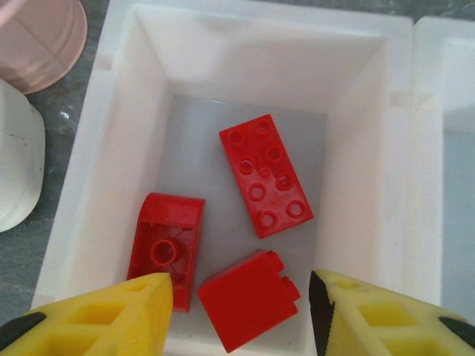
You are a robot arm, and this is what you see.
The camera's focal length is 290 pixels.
### Please report the left/right offset of the pink cup from the gripper. Tell me briefly.
Estimate: 0.112 m left.

### vertical offset of the pink cup from the tool axis in the end effector's frame? Tell me briefly.
Nudge it 0.075 m up.

### Measured only along the gripper's pointing direction, how far away from the fingertips is the pink cup? Tell me briefly.
Around 0.115 m forward.

